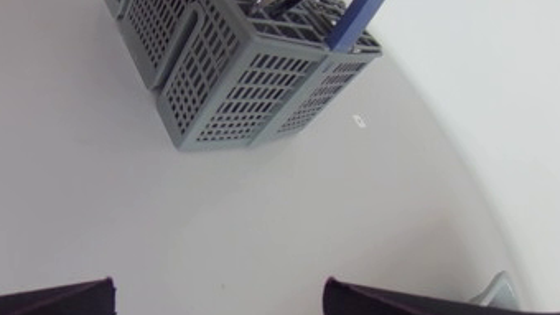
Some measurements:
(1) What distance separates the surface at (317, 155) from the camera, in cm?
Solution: ~37.2 centimetres
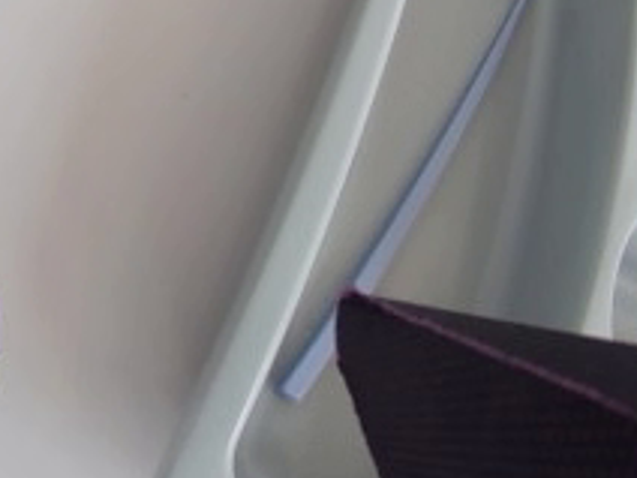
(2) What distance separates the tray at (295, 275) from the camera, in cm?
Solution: ~14.9 centimetres
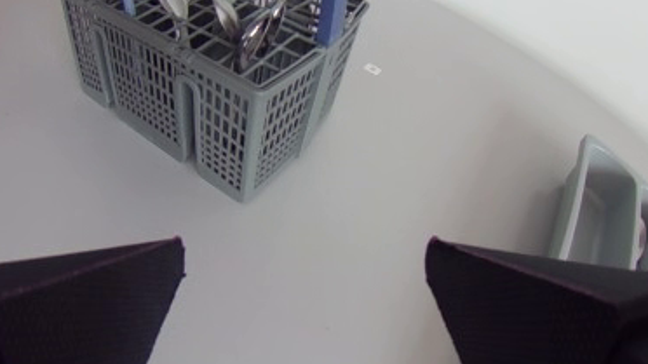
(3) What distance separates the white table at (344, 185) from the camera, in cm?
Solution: ~33.2 centimetres
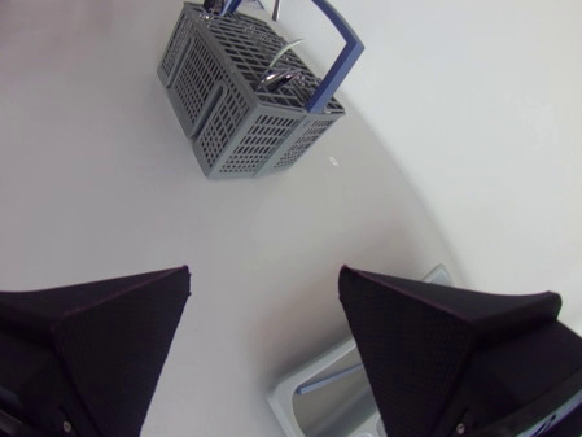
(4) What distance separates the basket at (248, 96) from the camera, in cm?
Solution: ~24.7 centimetres
